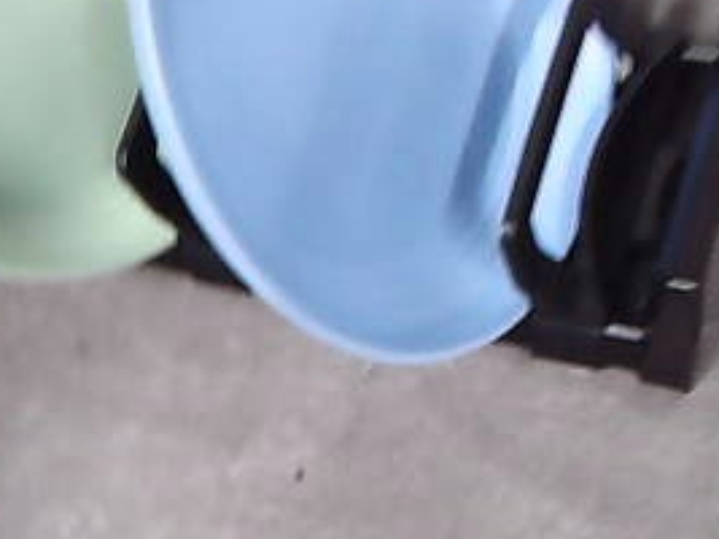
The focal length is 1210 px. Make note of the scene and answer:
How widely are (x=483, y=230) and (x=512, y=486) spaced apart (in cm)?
8.4

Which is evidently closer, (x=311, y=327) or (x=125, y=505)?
(x=311, y=327)

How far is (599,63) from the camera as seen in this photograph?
416 millimetres

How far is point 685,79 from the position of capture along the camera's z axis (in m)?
0.428

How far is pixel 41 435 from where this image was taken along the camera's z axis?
1.434 feet

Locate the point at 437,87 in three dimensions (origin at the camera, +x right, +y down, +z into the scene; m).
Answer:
(0.025, -0.058, 0.405)

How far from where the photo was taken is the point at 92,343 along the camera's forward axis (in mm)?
448

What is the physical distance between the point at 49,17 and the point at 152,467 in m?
0.164

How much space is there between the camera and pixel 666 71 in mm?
422

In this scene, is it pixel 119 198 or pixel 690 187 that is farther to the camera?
pixel 119 198

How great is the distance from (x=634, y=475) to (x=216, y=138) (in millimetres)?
172

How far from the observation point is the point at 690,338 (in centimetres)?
35.7

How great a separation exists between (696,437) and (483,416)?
66 mm

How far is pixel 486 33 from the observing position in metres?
0.420

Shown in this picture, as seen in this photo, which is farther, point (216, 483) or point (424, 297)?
point (216, 483)

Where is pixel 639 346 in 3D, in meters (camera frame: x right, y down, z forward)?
(0.087, 0.025, 0.389)

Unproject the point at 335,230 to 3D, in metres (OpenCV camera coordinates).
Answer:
(-0.007, -0.012, 0.368)

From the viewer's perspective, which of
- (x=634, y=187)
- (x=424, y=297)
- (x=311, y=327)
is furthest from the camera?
(x=634, y=187)

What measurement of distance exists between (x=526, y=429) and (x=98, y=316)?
0.542 ft

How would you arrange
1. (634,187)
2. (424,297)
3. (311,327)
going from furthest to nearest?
(634,187)
(424,297)
(311,327)

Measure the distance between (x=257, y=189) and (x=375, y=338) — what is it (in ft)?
0.180

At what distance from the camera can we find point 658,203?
41.2cm

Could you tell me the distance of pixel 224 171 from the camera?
12.79 inches
